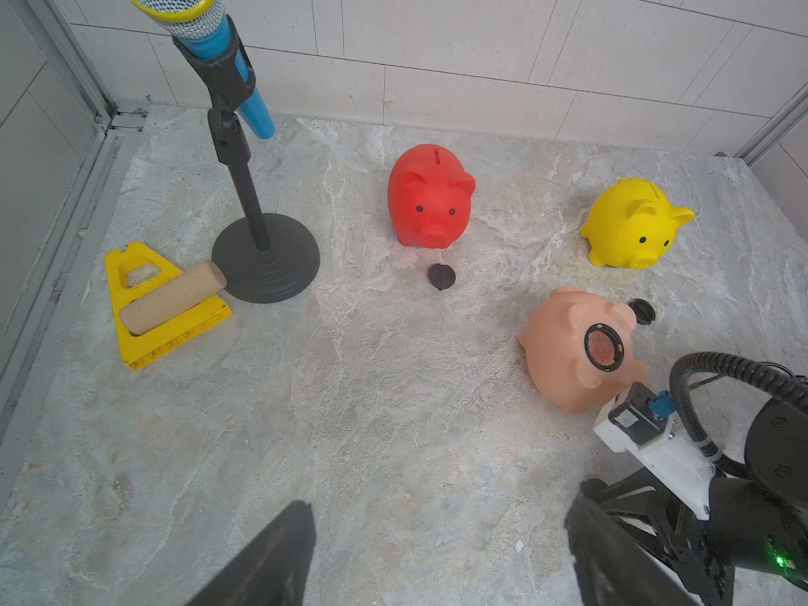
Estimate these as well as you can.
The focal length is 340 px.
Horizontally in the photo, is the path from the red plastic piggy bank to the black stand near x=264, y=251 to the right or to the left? left
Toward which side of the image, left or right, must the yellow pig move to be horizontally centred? left
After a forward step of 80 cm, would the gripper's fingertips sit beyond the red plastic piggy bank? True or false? true
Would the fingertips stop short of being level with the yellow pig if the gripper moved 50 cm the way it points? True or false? false
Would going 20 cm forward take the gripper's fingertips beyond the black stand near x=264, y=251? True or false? false
